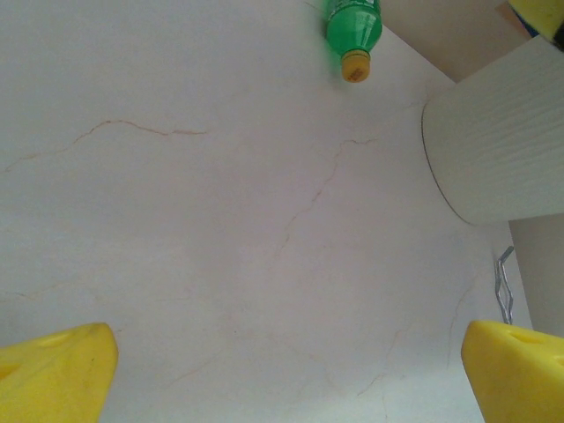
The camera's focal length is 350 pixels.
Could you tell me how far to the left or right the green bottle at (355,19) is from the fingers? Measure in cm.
Maybe 7.3 centimeters to the right.
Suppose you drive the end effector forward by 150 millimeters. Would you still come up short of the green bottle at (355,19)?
yes
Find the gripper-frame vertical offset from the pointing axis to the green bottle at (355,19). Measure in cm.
You'd move 9.7 centimeters up.
